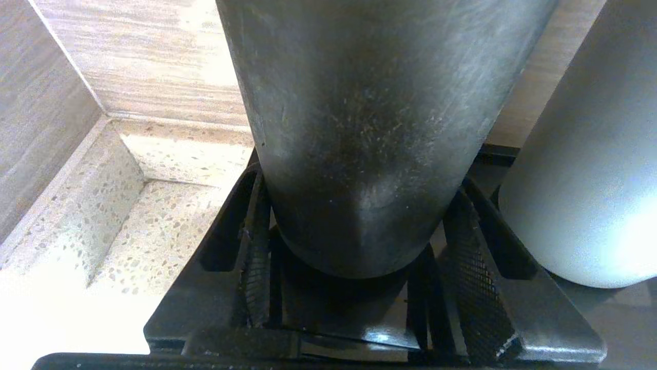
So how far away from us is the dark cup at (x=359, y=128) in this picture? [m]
About 0.050 metres

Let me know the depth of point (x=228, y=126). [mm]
About 196 millimetres

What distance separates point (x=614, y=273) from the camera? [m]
About 0.110 metres

